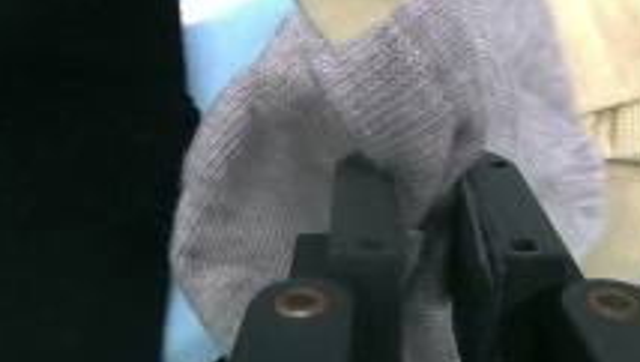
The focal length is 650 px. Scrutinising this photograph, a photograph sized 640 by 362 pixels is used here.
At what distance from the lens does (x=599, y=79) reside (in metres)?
0.17

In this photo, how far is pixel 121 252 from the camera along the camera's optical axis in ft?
0.50

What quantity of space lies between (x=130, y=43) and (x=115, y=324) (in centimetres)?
6.5

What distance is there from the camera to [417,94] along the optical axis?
0.291ft

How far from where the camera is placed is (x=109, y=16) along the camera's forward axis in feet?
0.47

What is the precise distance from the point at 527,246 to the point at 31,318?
0.12 metres

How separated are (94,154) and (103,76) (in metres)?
0.02

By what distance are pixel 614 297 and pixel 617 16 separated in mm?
123

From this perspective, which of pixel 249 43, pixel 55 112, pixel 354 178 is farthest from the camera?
pixel 249 43

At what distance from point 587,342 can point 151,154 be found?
110 mm

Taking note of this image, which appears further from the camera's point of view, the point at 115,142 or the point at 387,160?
the point at 115,142

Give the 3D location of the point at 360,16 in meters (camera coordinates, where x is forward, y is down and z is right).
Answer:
(0.166, -0.043, 0.011)

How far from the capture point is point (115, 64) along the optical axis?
0.473 ft

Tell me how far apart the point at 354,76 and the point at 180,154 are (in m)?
0.07

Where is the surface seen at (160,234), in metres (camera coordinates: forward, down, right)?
(0.155, 0.013, -0.037)

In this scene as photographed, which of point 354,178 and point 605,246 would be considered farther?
point 605,246

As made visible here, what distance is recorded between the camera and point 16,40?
0.453ft

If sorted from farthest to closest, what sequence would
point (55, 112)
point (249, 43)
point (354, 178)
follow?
point (249, 43) → point (55, 112) → point (354, 178)

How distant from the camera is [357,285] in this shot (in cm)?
7.6

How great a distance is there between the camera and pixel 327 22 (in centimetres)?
16.6

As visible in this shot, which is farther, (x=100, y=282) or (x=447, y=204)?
(x=100, y=282)

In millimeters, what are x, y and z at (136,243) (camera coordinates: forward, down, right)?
(154, 14, -42)

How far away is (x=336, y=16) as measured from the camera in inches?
6.52
